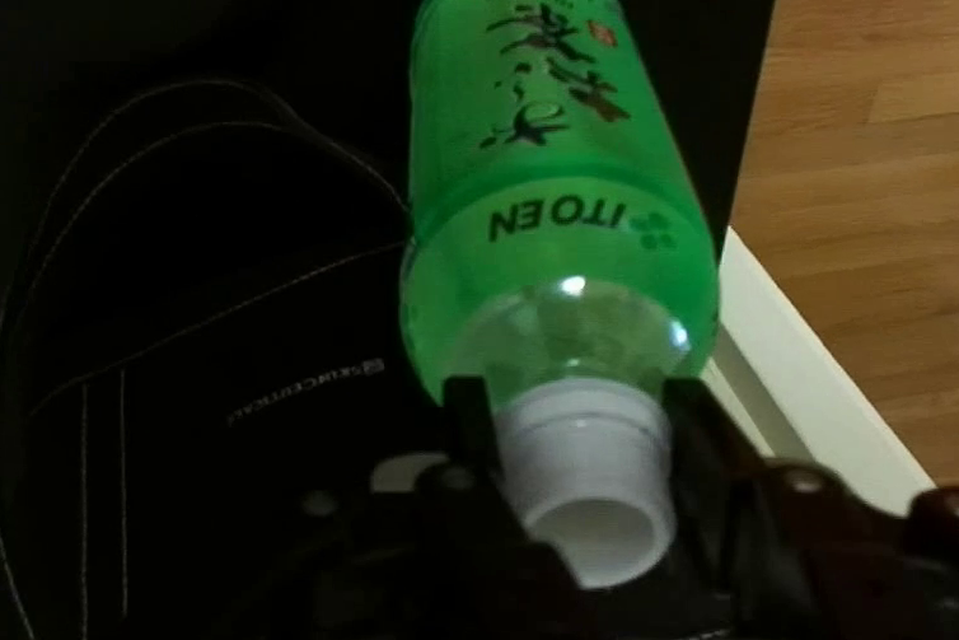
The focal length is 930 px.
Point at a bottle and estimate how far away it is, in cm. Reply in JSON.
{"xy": [561, 261], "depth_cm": 16.6}
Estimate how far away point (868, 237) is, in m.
1.26
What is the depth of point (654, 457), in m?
0.15
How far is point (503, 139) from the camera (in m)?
0.19
